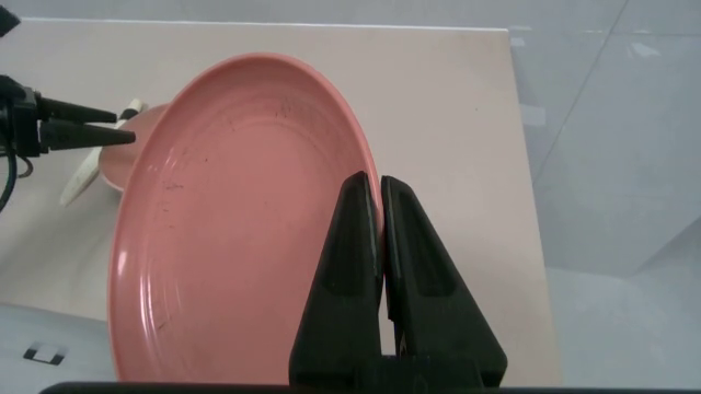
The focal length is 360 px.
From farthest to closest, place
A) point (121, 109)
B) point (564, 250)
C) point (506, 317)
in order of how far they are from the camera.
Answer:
1. point (564, 250)
2. point (121, 109)
3. point (506, 317)

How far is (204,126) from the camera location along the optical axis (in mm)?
195

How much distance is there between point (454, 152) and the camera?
1.582ft

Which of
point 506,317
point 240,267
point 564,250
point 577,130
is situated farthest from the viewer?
point 564,250

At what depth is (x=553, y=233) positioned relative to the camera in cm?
101.9

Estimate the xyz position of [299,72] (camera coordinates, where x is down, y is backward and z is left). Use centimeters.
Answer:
(-5.1, -15.4, 2.0)

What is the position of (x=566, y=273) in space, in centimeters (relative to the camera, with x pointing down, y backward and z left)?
(24.4, -109.0, -67.2)

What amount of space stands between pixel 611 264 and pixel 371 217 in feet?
4.18

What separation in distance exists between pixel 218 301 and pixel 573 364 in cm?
110.0

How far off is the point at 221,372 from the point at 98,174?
0.43 meters

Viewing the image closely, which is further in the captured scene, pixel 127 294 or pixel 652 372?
pixel 652 372

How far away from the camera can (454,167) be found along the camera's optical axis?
18.28 inches

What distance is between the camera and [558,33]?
625 millimetres

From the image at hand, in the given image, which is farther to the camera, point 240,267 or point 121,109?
point 121,109

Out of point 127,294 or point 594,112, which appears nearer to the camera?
point 127,294

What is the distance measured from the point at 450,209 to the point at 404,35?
37.6cm

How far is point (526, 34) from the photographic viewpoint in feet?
2.08

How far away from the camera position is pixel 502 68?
574mm

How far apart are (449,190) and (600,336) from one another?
34.76 inches

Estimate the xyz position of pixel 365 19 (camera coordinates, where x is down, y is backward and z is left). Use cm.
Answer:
(-31.9, -66.0, -3.5)

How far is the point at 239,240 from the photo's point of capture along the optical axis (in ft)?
0.59

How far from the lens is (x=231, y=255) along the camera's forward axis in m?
0.18

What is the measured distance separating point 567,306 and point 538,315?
33.65 inches
